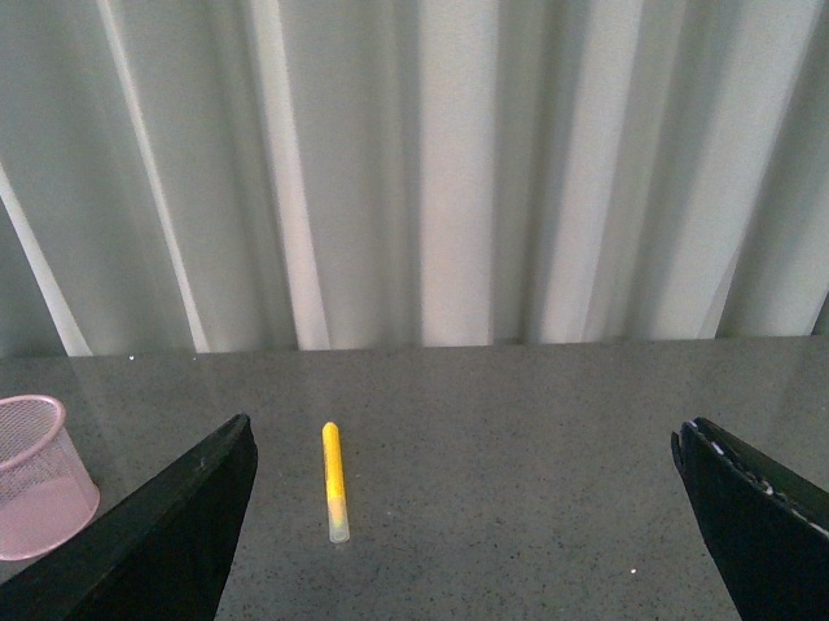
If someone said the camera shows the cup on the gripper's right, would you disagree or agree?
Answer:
disagree
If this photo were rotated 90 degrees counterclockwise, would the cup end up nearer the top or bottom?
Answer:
bottom
